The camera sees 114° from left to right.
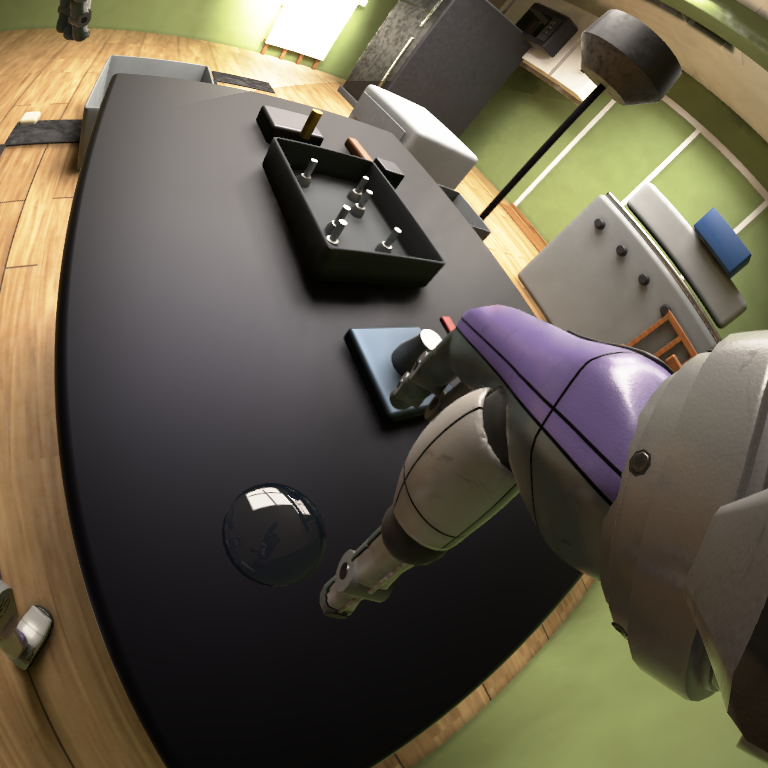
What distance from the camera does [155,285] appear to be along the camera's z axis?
35.3 cm

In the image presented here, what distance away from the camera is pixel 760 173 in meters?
2.126

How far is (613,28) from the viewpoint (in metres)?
1.057

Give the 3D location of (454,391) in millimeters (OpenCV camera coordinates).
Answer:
(31, 3, 168)

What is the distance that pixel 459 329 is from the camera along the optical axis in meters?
0.130

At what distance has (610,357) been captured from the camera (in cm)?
6.7

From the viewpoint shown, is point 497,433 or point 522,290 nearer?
point 497,433

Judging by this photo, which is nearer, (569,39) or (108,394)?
(108,394)

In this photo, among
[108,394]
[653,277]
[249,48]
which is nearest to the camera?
[108,394]

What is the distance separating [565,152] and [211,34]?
470.9 cm

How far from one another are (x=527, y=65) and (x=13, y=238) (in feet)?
17.724

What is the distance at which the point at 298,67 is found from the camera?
3866 millimetres

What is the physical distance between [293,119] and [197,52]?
4.145 m

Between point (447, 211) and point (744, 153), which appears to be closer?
point (447, 211)

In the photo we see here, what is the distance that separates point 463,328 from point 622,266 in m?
2.925

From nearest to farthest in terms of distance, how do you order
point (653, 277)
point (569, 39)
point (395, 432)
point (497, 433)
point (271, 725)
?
point (497, 433) → point (271, 725) → point (395, 432) → point (653, 277) → point (569, 39)

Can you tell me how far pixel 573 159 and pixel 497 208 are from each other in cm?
124.0

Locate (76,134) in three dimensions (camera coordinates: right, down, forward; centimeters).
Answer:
(-168.7, -136.9, 131.9)

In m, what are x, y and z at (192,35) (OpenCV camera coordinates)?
(-2.368, -4.310, 2.956)

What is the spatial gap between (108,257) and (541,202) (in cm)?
501.6

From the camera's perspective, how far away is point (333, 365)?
0.429 meters

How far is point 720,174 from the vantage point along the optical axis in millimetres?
2489

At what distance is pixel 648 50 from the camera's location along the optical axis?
40.37 inches
